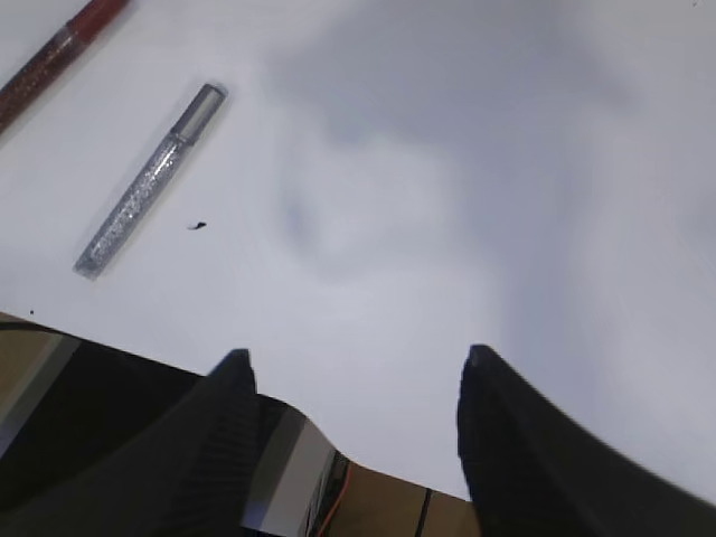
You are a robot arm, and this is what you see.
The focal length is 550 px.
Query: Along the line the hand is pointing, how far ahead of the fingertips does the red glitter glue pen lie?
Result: About 20.6 cm.
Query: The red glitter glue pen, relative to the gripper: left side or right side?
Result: Left.
